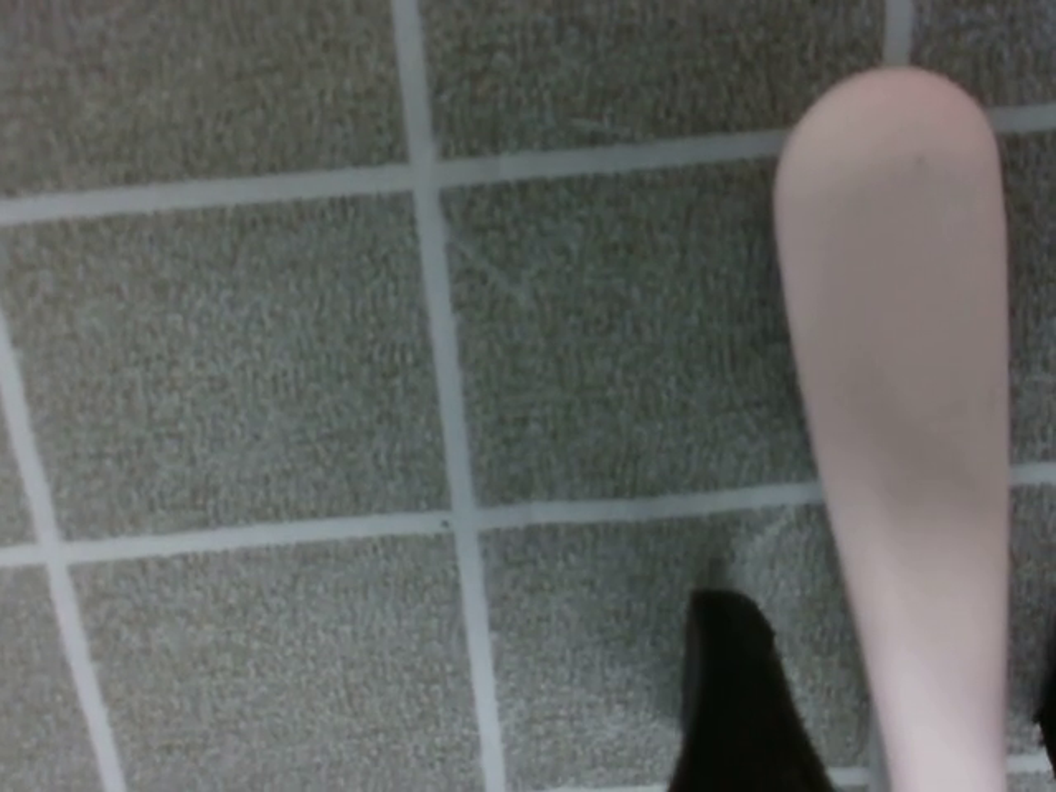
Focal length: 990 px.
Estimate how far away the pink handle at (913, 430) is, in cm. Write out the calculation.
Actual span ≈ 2.0 cm
Edge pixels: (811, 436), (1009, 426)
Span in the image = sqrt((1009 - 811)^2 + (436 - 426)^2) = 198 px
Depth = focal length * actual span / span in the image = 990 * 2.0 / 198 = 10.0 cm
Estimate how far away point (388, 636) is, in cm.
12.8
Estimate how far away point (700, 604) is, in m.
0.11
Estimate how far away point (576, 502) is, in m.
0.12
